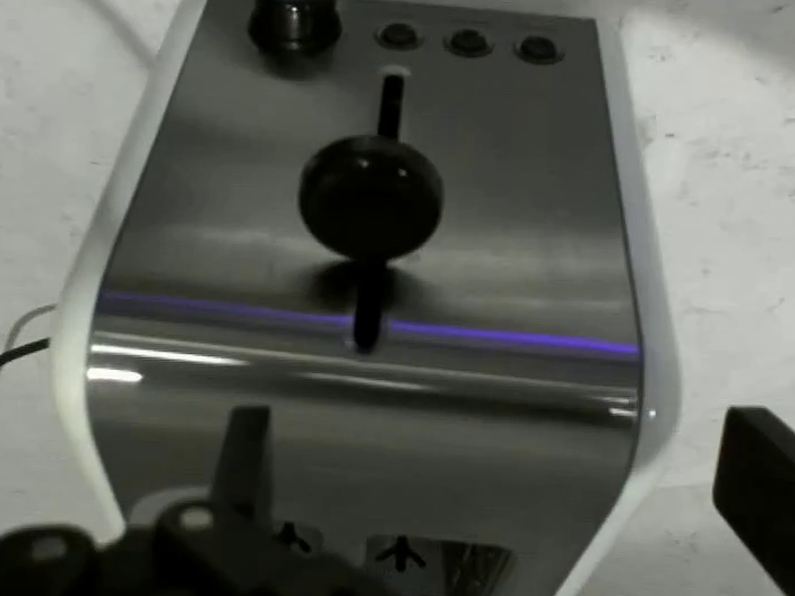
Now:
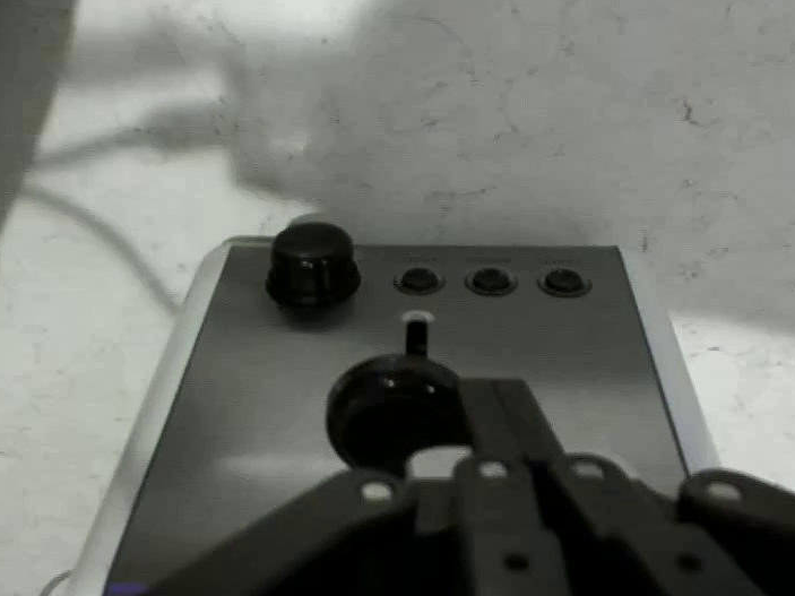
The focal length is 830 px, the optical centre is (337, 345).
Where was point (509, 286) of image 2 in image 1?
[486, 49]
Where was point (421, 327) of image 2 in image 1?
[397, 82]
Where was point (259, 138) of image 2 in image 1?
out of view
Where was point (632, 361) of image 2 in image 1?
[588, 130]
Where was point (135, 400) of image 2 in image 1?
[108, 144]
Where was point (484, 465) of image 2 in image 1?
on the gripper
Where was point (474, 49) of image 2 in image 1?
out of view
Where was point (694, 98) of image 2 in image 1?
out of view
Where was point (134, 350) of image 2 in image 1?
[108, 90]
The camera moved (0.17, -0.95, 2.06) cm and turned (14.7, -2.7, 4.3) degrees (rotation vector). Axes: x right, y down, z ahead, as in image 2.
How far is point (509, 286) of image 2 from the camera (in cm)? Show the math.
Match in image 1: (486, 49)
Lens distortion: small
Corrected for the turn = (486, 49) rotated by (-14.7, 2.7, -4.3) degrees = (503, 261)
Disparity in y = 261 - 286 = -25 px
Pixels from centre = 261 - 345 = -84 px
Depth = (focal length · move down - pixels from centre · move ahead) / disparity = (830 · (-0.95) - (-84) · 2.06) / (-25) = (-788.5 - (-173.04)) / (-25) = -615.46 / (-25) = 24.6 cm
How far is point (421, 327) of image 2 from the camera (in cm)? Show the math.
Match in image 1: (397, 82)
Lens distortion: small
Corrected for the turn = (397, 82) rotated by (-14.7, 2.7, -4.3) degrees = (422, 298)
Disparity in y = 298 - 327 = -29 px
Pixels from centre = 298 - 345 = -47 px
Depth = (focal length · move down - pixels from centre · move ahead) / disparity = (830 · (-0.95) - (-47) · 2.06) / (-29) = (-788.5 - (-96.82)) / (-29) = -691.68 / (-29) = 23.9 cm
